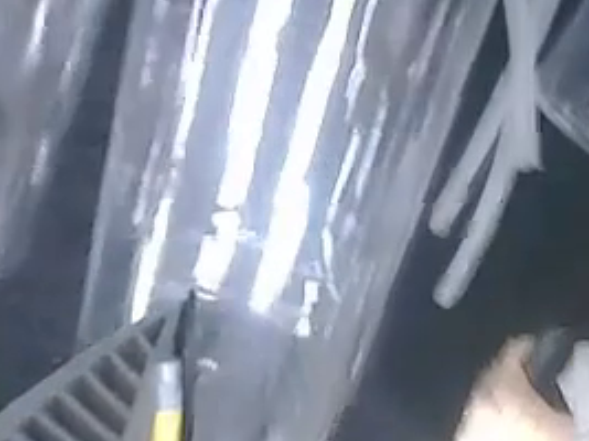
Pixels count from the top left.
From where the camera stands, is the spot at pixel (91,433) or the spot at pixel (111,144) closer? the spot at pixel (91,433)
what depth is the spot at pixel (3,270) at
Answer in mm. 169 mm
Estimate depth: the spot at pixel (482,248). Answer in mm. 172 mm
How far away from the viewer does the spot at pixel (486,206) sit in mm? 168 mm
